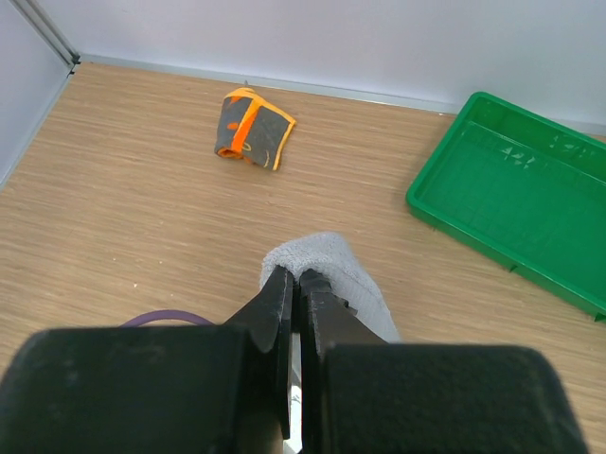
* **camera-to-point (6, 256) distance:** 634 mm
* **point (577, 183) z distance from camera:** 594 mm
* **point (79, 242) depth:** 633 mm
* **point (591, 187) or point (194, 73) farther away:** Point (194, 73)
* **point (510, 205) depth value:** 590 mm
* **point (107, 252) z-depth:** 621 mm
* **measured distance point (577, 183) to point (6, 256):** 966 mm
